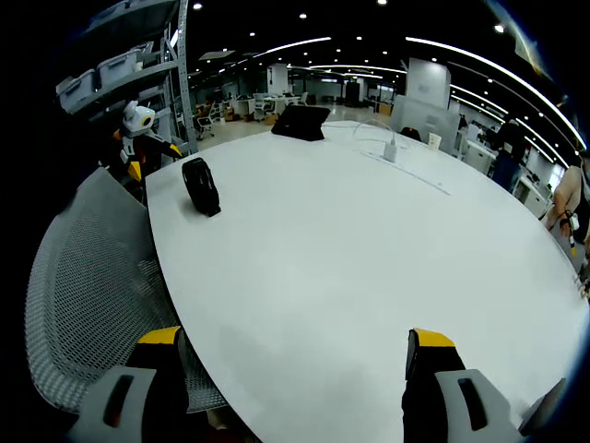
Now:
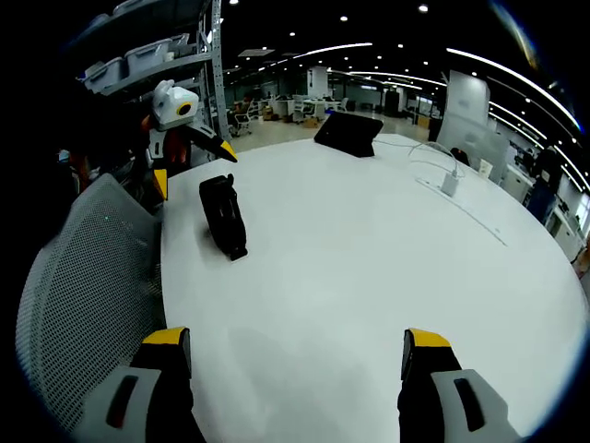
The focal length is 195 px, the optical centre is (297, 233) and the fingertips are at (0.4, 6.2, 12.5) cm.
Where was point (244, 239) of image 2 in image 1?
[218, 202]
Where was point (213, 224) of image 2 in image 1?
[193, 194]
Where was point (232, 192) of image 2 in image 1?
[208, 168]
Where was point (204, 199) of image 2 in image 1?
[187, 176]
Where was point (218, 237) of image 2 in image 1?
[198, 203]
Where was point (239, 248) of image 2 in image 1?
[214, 208]
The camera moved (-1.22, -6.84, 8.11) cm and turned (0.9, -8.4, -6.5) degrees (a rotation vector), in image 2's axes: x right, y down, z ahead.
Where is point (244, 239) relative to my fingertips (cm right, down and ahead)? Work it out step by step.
Same point in image 1: (218, 202)
Lens distortion: too large to triangulate
Depth ≈ 24.7 cm
Right of the camera = (x − centre x) × depth / focal length = (244 − 297) × 24.7 / 195 = -6.7 cm
Down from the camera = (y − centre y) × depth / focal length = (239 − 233) × 24.7 / 195 = 0.8 cm
From the fingertips = (right, down, depth) − fingertips = (-6.7, 0.8, 24.7) − (0.4, 6.2, 12.5) = (-7.1, -5.4, 12.2) cm
Would closing now pinch that exact spot? no
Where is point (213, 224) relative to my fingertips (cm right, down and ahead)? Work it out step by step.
Same point in image 1: (193, 194)
Lens distortion: too large to triangulate
Depth ≈ 24.4 cm
Right of the camera ≈ -11.2 cm
Down from the camera ≈ -1.1 cm
From the fingertips = (right, down, depth) − fingertips = (-11.2, -1.1, 24.4) − (0.4, 6.2, 12.5) = (-11.6, -7.3, 11.9) cm
Would closing now pinch that exact spot? no
